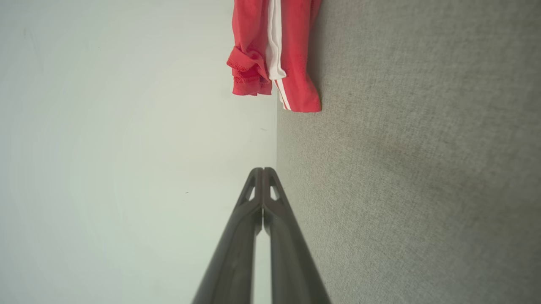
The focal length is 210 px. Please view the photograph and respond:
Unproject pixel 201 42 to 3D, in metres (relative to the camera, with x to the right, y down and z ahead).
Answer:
(-0.151, -0.278, 0.449)

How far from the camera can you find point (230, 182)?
59.4cm

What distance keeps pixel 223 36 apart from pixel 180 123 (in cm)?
22.3

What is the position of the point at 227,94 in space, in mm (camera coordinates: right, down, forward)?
(-103, -177, 498)

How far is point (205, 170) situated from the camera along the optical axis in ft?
1.852

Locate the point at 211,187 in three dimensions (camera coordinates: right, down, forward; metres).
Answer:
(-0.168, 0.055, 0.589)

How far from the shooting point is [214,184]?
58.6cm

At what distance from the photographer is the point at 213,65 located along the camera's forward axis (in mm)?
468

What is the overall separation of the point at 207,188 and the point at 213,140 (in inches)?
5.57

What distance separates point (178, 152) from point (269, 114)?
0.831ft

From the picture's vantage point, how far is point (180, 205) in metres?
0.593

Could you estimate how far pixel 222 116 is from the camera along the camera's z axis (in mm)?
517

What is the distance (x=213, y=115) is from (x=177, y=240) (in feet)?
1.331

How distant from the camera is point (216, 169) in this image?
0.569 metres

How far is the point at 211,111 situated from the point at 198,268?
20.72 inches

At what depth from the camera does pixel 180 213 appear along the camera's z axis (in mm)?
603

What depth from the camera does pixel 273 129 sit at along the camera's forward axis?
558 mm
